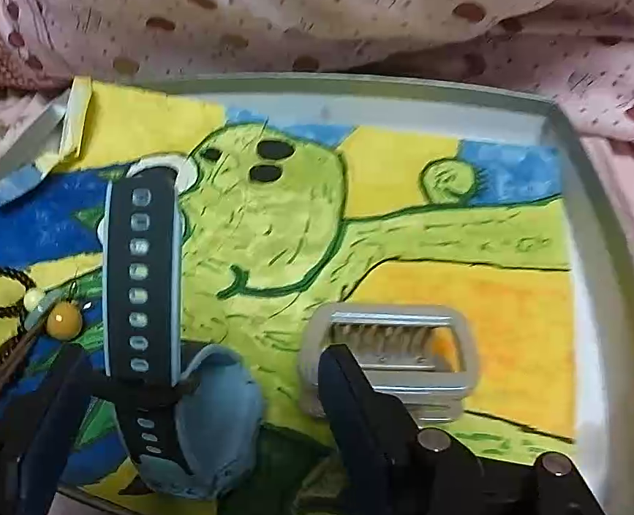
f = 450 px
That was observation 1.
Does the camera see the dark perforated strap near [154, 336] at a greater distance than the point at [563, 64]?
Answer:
no
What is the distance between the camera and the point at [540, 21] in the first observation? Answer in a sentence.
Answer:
The distance between the lens and the point at [540, 21] in the first observation is 26.1 cm.
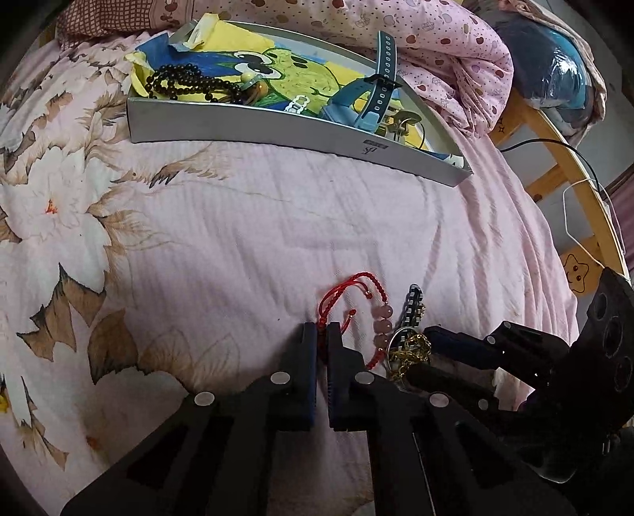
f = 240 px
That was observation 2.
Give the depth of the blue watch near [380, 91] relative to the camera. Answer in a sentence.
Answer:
In this image, the depth of the blue watch near [380, 91] is roughly 14.4 cm.
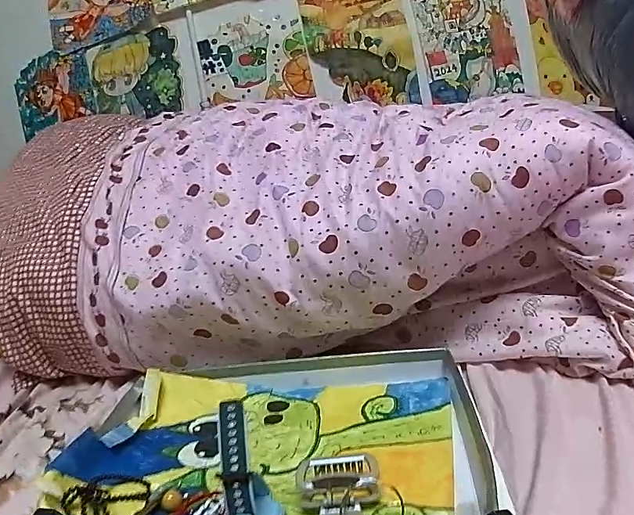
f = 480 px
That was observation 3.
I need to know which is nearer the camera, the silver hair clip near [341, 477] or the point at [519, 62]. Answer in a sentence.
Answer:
In this photo, of the silver hair clip near [341, 477] and the point at [519, 62], the one closer to the camera is the silver hair clip near [341, 477].
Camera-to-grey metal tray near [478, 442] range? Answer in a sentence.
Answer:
In this image, the depth of the grey metal tray near [478, 442] is roughly 33.7 cm.
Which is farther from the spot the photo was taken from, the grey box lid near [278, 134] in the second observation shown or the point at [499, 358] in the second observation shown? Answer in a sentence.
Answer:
Between the grey box lid near [278, 134] in the second observation shown and the point at [499, 358] in the second observation shown, the greater distance from the camera belongs to the grey box lid near [278, 134] in the second observation shown.
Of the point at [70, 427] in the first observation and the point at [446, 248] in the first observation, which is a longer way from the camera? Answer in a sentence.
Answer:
Comparing how far the point at [70, 427] in the first observation and the point at [446, 248] in the first observation are from the camera, the farther is the point at [446, 248] in the first observation.
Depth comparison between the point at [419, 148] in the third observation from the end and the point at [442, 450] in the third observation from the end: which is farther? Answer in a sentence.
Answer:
Between the point at [419, 148] in the third observation from the end and the point at [442, 450] in the third observation from the end, the object deeper in the scene is the point at [419, 148] in the third observation from the end.
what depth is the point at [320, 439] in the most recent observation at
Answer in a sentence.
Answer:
Along the camera's viewing axis, the point at [320, 439] in the most recent observation is 41.1 cm out.
